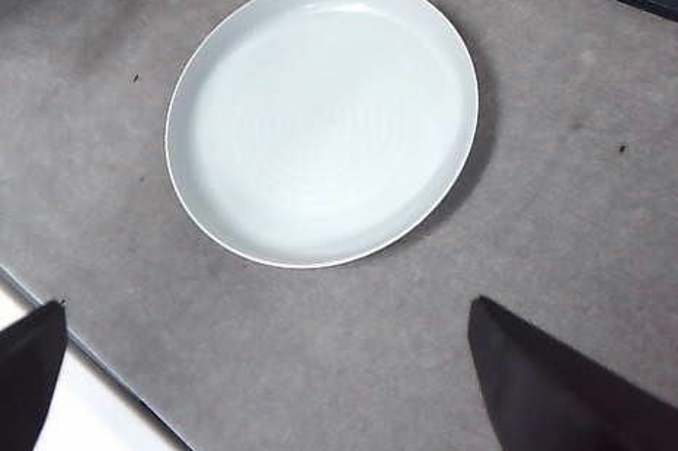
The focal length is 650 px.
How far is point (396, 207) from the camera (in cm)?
35.7
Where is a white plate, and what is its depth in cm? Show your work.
Location: (322, 117)
Edge pixels: (178, 193), (466, 49)
Span in the image = sqrt((466 - 178)^2 + (193 - 49)^2) = 322 px
Physical span ≈ 18.5 cm
Distance = focal length * physical span / span in the image = 650 * 18.5 / 322 = 37.3 cm
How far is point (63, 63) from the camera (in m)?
0.481
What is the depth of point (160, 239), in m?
0.401
